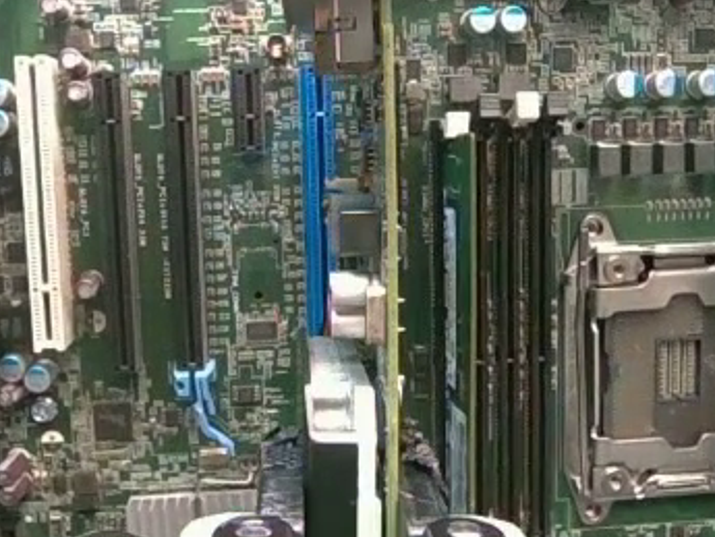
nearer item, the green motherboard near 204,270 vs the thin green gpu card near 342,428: the thin green gpu card
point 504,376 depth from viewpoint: 264 millimetres
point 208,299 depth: 252 millimetres
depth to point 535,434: 269 millimetres
